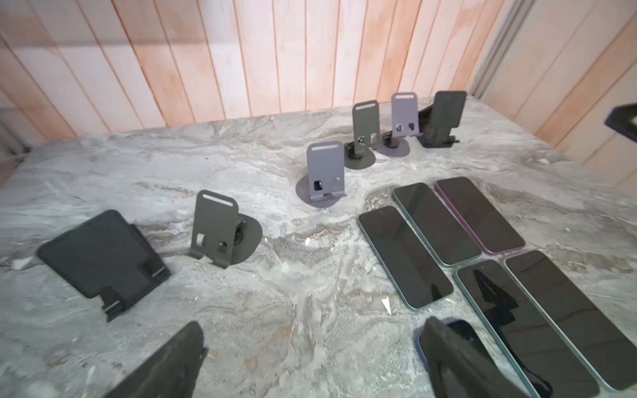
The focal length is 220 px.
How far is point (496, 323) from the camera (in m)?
0.26
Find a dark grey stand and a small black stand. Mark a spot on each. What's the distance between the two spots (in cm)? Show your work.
Dark grey stand: at (226, 232), depth ≈ 27.9 cm
Small black stand: at (439, 118), depth ≈ 46.2 cm
Gap in the image plane ≈ 42.0 cm
Depth gap = 46.2 - 27.9 = 18.3 cm
Total distance = sqrt(gap in the image plane^2 + depth gap^2) = sqrt(42.0^2 + 18.3^2) = 45.8 cm
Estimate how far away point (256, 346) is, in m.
0.24
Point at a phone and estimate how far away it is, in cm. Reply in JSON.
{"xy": [421, 282], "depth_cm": 29.4}
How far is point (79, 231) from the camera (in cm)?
22.0
